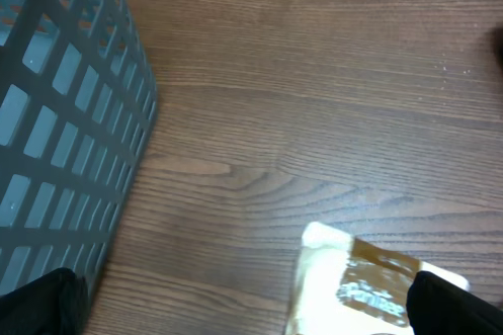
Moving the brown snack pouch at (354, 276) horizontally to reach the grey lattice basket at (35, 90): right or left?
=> Left.
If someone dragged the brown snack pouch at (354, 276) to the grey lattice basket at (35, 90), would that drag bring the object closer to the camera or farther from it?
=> Closer.
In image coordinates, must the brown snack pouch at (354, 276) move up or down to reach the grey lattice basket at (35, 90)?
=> Up.
